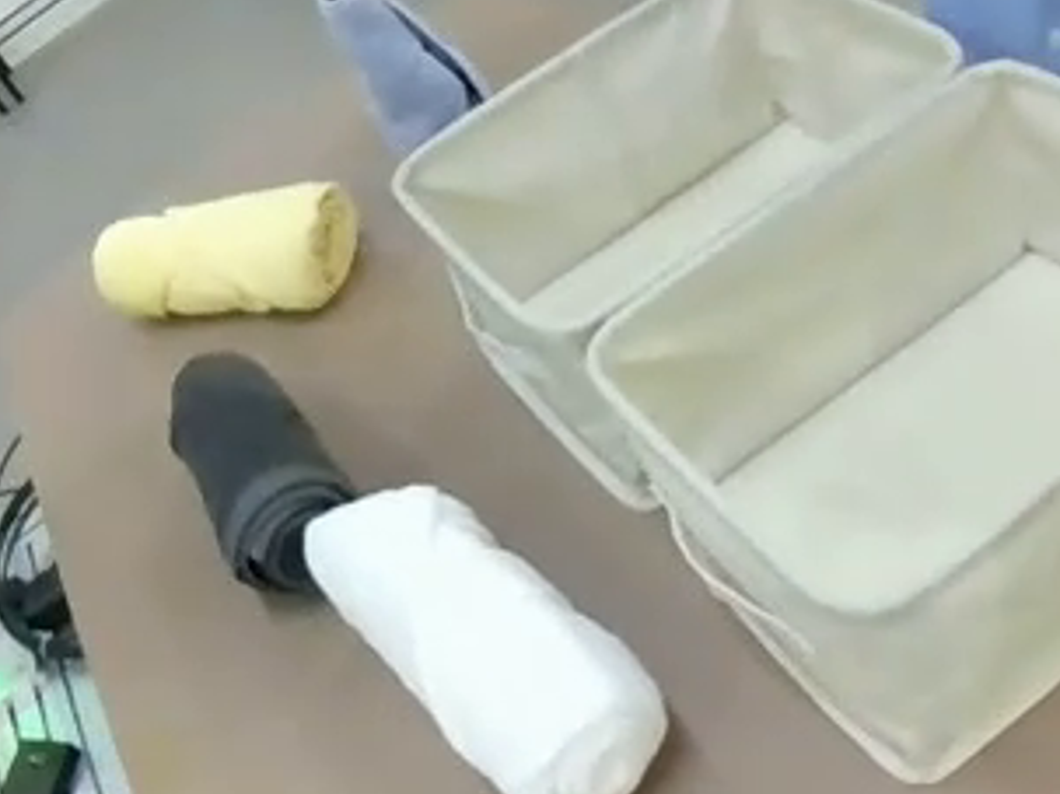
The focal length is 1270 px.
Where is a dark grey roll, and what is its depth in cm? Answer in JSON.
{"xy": [257, 463], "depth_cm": 71.8}
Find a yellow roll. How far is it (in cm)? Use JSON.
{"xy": [229, 250], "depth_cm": 89.9}
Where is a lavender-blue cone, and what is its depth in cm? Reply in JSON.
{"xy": [393, 61], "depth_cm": 86.8}
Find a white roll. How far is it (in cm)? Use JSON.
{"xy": [484, 655], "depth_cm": 57.8}
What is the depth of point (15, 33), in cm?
394.3
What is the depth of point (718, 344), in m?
0.628
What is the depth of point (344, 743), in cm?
67.7
